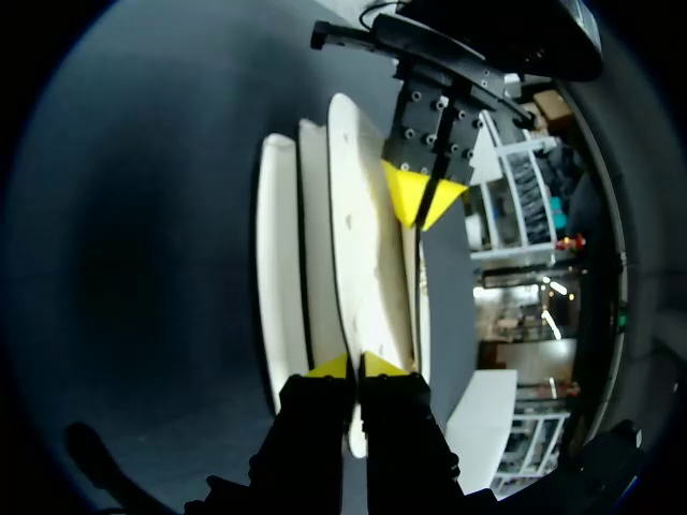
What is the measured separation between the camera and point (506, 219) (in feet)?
7.213

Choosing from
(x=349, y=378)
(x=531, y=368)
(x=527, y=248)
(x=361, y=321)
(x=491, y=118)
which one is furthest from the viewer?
(x=531, y=368)

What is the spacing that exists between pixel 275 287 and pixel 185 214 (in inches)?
2.75

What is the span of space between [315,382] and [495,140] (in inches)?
122.09

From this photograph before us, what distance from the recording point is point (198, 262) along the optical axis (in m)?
0.102

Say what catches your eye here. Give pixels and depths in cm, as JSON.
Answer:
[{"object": "bag", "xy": [370, 259], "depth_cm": 12.7}]

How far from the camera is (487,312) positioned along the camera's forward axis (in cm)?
339.9

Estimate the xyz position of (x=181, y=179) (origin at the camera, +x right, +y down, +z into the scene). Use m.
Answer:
(-0.097, -0.049, 0.095)

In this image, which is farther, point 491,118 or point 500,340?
point 500,340

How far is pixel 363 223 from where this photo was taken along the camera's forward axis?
124mm

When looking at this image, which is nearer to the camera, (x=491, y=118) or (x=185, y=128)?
(x=185, y=128)

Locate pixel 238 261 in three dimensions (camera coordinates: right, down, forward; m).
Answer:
(-0.068, -0.004, 0.122)

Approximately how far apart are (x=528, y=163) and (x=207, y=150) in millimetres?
2894

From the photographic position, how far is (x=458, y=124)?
119 millimetres

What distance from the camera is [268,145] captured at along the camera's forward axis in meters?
0.138

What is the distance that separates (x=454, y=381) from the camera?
1.390 ft

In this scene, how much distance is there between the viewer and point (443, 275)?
0.393m

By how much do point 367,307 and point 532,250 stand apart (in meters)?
2.393
